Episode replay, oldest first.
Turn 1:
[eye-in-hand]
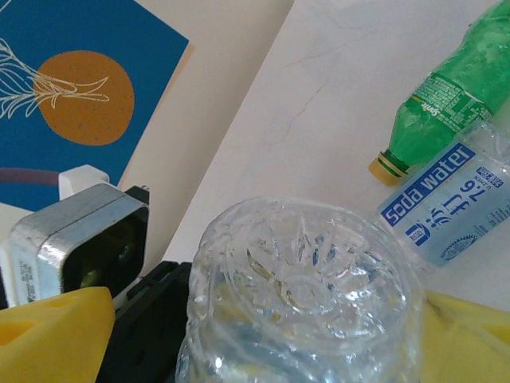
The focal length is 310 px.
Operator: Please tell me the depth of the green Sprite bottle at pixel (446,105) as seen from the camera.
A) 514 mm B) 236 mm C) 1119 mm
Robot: B) 236 mm
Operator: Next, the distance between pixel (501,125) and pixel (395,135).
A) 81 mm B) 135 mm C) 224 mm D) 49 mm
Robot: A) 81 mm
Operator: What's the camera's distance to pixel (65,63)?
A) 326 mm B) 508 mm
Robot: B) 508 mm
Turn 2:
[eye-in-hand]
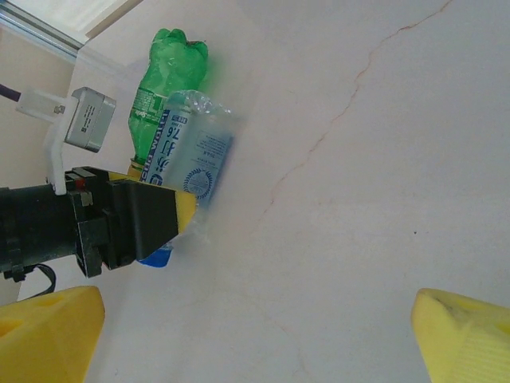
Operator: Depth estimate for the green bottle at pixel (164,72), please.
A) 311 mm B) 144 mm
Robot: A) 311 mm
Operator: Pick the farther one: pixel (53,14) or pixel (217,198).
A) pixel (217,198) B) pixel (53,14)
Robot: B) pixel (53,14)
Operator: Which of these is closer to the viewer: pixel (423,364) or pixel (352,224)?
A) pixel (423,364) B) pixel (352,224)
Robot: A) pixel (423,364)
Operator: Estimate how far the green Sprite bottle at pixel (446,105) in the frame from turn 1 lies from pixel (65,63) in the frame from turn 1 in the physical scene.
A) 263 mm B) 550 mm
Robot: B) 550 mm
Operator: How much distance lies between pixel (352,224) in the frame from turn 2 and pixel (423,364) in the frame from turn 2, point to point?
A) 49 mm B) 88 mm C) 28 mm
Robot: B) 88 mm
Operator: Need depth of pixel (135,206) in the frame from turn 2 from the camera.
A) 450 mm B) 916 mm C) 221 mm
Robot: C) 221 mm
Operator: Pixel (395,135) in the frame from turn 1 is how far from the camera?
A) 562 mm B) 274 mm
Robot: B) 274 mm
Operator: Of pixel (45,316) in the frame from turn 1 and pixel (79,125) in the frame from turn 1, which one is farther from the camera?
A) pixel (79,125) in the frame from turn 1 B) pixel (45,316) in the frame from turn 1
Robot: A) pixel (79,125) in the frame from turn 1
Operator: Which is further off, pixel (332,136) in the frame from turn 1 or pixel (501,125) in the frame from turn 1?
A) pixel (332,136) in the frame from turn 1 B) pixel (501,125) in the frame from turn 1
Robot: A) pixel (332,136) in the frame from turn 1
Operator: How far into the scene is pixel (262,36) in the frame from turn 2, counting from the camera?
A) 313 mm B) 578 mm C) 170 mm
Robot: A) 313 mm
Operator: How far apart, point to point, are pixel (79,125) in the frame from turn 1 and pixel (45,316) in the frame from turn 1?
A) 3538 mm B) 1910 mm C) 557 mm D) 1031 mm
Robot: C) 557 mm
